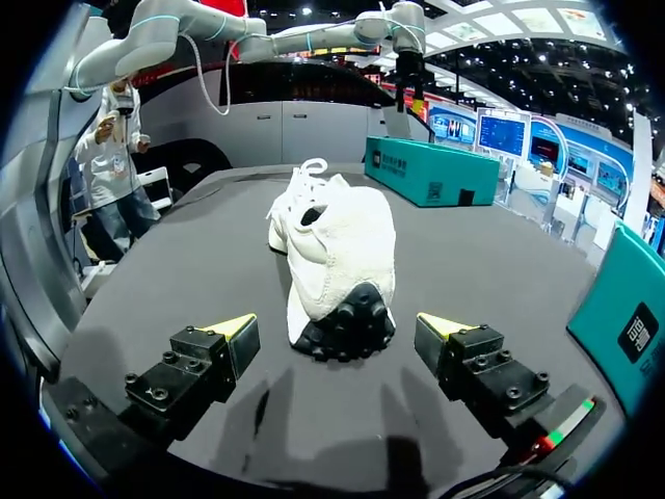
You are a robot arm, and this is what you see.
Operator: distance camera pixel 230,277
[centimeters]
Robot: The camera is 24.4 centimeters from pixel 230,277.
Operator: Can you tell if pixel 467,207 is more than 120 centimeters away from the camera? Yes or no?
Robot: No
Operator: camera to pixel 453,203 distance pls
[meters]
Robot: Around 0.498 meters.
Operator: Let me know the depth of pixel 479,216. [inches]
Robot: It's about 17.9 inches away.
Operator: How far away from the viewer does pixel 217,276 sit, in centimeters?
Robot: Around 24.4 centimeters.
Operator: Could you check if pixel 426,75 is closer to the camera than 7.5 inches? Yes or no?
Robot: No
